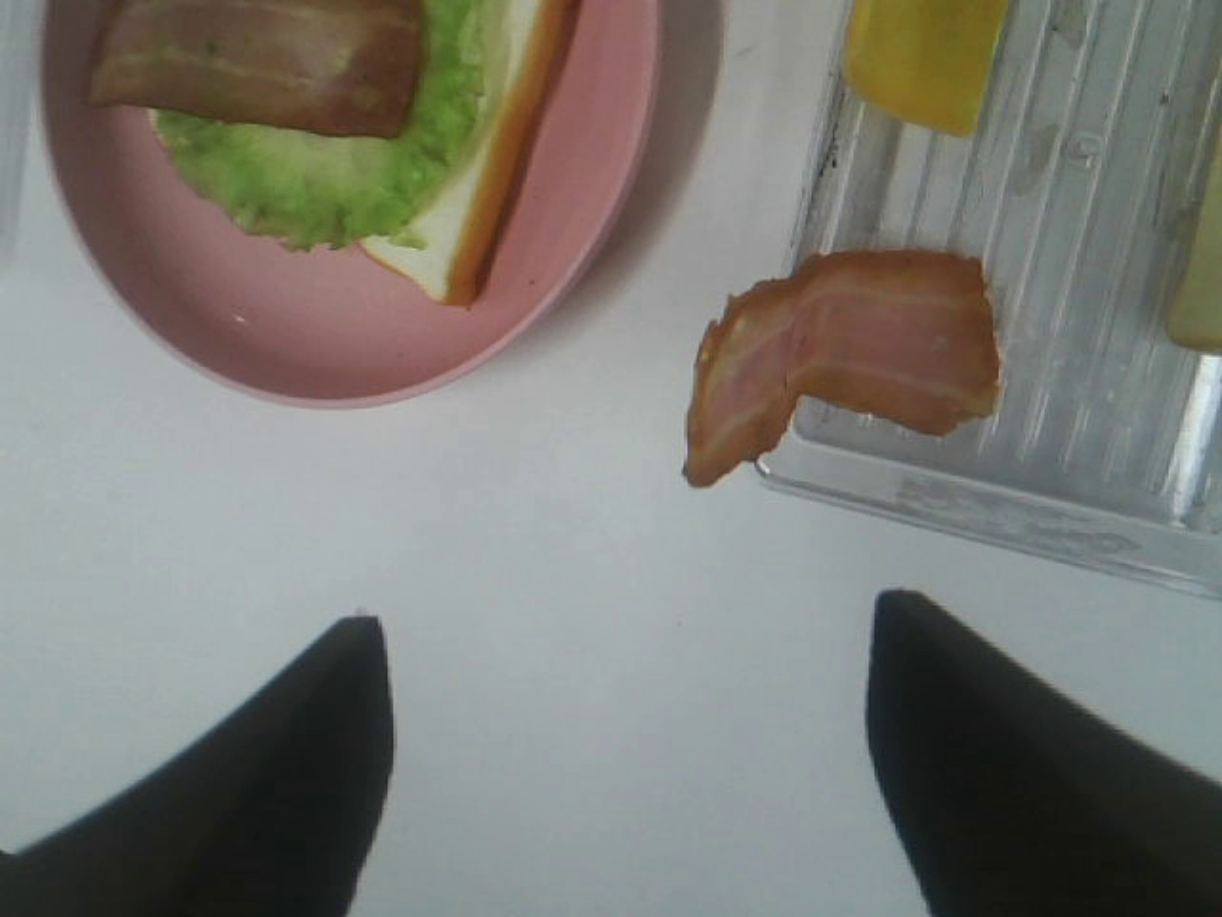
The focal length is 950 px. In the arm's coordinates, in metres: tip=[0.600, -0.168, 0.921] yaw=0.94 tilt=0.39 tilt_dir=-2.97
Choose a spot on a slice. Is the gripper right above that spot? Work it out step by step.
Slice: at (443, 249)
Where the gripper would land: (763, 478)
Error right in the image ~ -0.091 m
Error up in the image ~ 0.066 m
Image right, in the arm's axes = (cos(yaw), sin(yaw)) = (cos(0.94), sin(0.94)) = (0.590, 0.808)
Image up, in the arm's axes = (-sin(yaw), cos(yaw)) = (-0.808, 0.590)
Move = error right * image right + error up * image up = -0.091 * (0.590, 0.808) + 0.066 * (-0.808, 0.590) = (-0.107, -0.035) m
Target = tip + move = (0.600, -0.168) + (-0.107, -0.035) = (0.493, -0.203) m
Distance to move = sqrt((-0.107)**2 + (-0.035)**2) = 0.113 m
Lined up (within 0.02 m)? 0.113 >= 0.02, so no
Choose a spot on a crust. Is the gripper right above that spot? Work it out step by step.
Crust: at (520, 113)
Where the gripper would land: (763, 478)
Error right in the image ~ -0.071 m
Error up in the image ~ 0.106 m
Image right, in the arm's axes = (cos(yaw), sin(yaw)) = (cos(0.94), sin(0.94)) = (0.590, 0.808)
Image up, in the arm's axes = (-sin(yaw), cos(yaw)) = (-0.808, 0.590)
Move = error right * image right + error up * image up = -0.071 * (0.590, 0.808) + 0.106 * (-0.808, 0.590) = (-0.128, 0.005) m
Target = tip + move = (0.600, -0.168) + (-0.128, 0.005) = (0.472, -0.163) m
Distance to move = sqrt((-0.128)**2 + 0.005**2) = 0.128 m
Lined up (within 0.02 m)? 0.128 >= 0.02, so no
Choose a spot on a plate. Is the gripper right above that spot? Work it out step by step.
Plate: at (319, 325)
Where the gripper would land: (763, 478)
Error right in the image ~ -0.143 m
Error up in the image ~ 0.043 m
Image right, in the arm's axes = (cos(yaw), sin(yaw)) = (cos(0.94), sin(0.94)) = (0.590, 0.808)
Image up, in the arm's axes = (-sin(yaw), cos(yaw)) = (-0.808, 0.590)
Move = error right * image right + error up * image up = -0.143 * (0.590, 0.808) + 0.043 * (-0.808, 0.590) = (-0.119, -0.090) m
Target = tip + move = (0.600, -0.168) + (-0.119, -0.090) = (0.481, -0.258) m
Distance to move = sqrt((-0.119)**2 + (-0.090)**2) = 0.149 m
Lined up (within 0.02 m)? 0.149 >= 0.02, so no
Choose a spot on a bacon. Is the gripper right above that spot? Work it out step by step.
Bacon: at (312, 65)
Where the gripper would land: (763, 478)
Error right in the image ~ -0.131 m
Error up in the image ~ 0.118 m
Image right, in the arm's axes = (cos(yaw), sin(yaw)) = (cos(0.94), sin(0.94)) = (0.590, 0.808)
Image up, in the arm's axes = (-sin(yaw), cos(yaw)) = (-0.808, 0.590)
Move = error right * image right + error up * image up = -0.131 * (0.590, 0.808) + 0.118 * (-0.808, 0.590) = (-0.173, -0.036) m
Target = tip + move = (0.600, -0.168) + (-0.173, -0.036) = (0.427, -0.204) m
Distance to move = sqrt((-0.173)**2 + (-0.036)**2) = 0.177 m
Lined up (within 0.02 m)? 0.177 >= 0.02, so no
